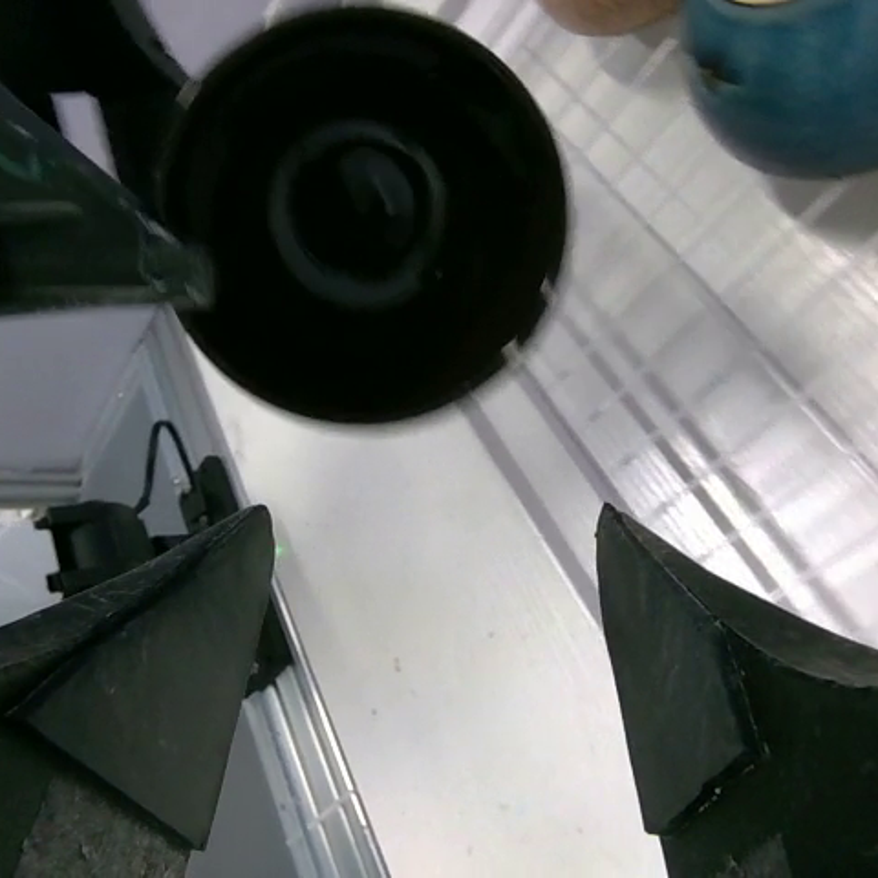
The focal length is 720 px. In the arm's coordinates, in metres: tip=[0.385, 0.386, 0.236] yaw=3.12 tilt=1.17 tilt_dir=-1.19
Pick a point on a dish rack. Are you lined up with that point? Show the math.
Dish rack: at (758, 374)
Going straight down, the gripper lands at: (793, 530)
Gap right in the image ≈ -0.011 m
Gap up in the image ≈ 0.070 m
Image right, in the arm's axes = (cos(yaw), sin(yaw)) = (cos(3.12), sin(3.12)) = (-1.000, 0.022)
Image up, in the arm's axes = (-sin(yaw), cos(yaw)) = (-0.022, -1.000)
Move = gap right × image right + gap up × image up = -0.011 × (-1.000, 0.022) + 0.070 × (-0.022, -1.000) = (0.009, -0.070) m
Goal = tip + move = (0.385, 0.386) + (0.009, -0.070) = (0.394, 0.316) m
Length of the move = √(0.009² + (-0.070)²) = 0.071 m
Lined up (within 0.02 m)? 0.071 ≥ 0.02, so no
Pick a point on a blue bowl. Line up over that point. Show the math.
Blue bowl: at (811, 86)
Going straight down, the gripper lands at: (793, 530)
Gap right in the image ≈ 0.046 m
Gap up in the image ≈ 0.137 m
Image right, in the arm's axes = (cos(yaw), sin(yaw)) = (cos(3.12), sin(3.12)) = (-1.000, 0.022)
Image up, in the arm's axes = (-sin(yaw), cos(yaw)) = (-0.022, -1.000)
Move = gap right × image right + gap up × image up = 0.046 × (-1.000, 0.022) + 0.137 × (-0.022, -1.000) = (-0.049, -0.136) m
Goal = tip + move = (0.385, 0.386) + (-0.049, -0.136) = (0.336, 0.250) m
Length of the move = √((-0.049)² + (-0.136)²) = 0.145 m
Lined up before the move (within 0.02 m)? 0.145 ≥ 0.02, so no
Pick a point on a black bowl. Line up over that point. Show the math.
Black bowl: at (363, 174)
Going straight down, the gripper lands at: (793, 530)
Gap right in the image ≈ -0.047 m
Gap up in the image ≈ 0.101 m
Image right, in the arm's axes = (cos(yaw), sin(yaw)) = (cos(3.12), sin(3.12)) = (-1.000, 0.022)
Image up, in the arm's axes = (-sin(yaw), cos(yaw)) = (-0.022, -1.000)
Move = gap right × image right + gap up × image up = -0.047 × (-1.000, 0.022) + 0.101 × (-0.022, -1.000) = (0.045, -0.102) m
Goal = tip + move = (0.385, 0.386) + (0.045, -0.102) = (0.430, 0.284) m
Length of the move = √(0.045² + (-0.102)²) = 0.111 m
Lined up before the move (within 0.02 m)? 0.111 ≥ 0.02, so no
